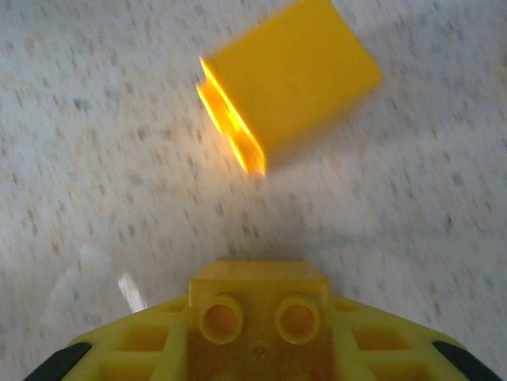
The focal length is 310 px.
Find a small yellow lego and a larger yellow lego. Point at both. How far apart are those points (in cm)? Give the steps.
Small yellow lego: at (257, 305), depth ~ 6.9 cm
Larger yellow lego: at (285, 79), depth ~ 8.0 cm
Gap in the image plane ~ 5.5 cm
Depth gap = 8.0 - 6.9 = 1.1 cm
Straight-line distance = sqrt(gap in the image plane**2 + depth gap**2) = sqrt(5.5**2 + 1.1**2) = 5.6 cm
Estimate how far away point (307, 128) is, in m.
0.08
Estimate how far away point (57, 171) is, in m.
0.11
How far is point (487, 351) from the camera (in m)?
0.10
